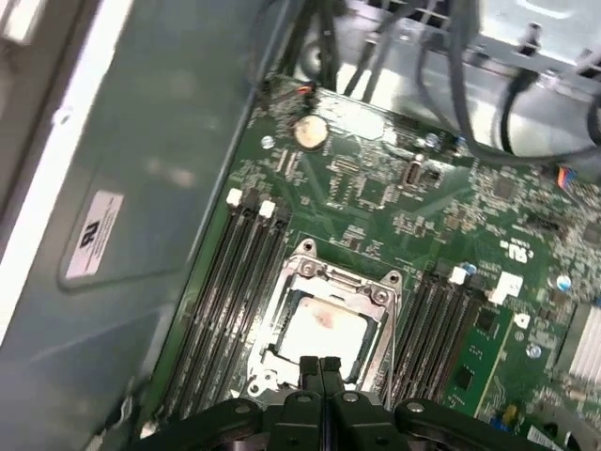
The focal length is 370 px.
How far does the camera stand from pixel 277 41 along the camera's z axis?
0.773ft

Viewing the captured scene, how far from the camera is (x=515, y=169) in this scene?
22.5 centimetres

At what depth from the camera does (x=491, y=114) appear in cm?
24.0

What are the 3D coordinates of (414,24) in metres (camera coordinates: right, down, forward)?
(0.075, -0.132, 0.238)

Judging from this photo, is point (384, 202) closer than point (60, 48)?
No

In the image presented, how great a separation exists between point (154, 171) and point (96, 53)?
0.217ft

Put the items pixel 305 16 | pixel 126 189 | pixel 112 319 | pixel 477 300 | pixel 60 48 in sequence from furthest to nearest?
pixel 305 16 → pixel 477 300 → pixel 112 319 → pixel 126 189 → pixel 60 48

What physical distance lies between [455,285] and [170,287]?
16.5cm

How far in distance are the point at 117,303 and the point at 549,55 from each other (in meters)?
0.204

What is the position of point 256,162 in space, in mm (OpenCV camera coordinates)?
(-26, -42, 234)

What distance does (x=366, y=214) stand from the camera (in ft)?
0.751

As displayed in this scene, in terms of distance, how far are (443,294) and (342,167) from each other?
0.097m

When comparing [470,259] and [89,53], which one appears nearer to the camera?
[89,53]

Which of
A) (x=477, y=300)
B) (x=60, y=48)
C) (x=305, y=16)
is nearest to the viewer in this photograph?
(x=60, y=48)

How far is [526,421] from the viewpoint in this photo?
7.80 inches

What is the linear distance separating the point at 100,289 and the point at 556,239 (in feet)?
0.805

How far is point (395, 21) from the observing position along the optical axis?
9.30 inches

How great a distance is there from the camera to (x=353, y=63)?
0.249m

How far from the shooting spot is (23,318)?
104 millimetres

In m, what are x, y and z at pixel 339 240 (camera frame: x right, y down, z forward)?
(0.025, 0.006, 0.229)

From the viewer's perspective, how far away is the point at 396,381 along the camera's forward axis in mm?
223

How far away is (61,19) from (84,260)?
7.3 cm

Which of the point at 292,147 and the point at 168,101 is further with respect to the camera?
the point at 292,147
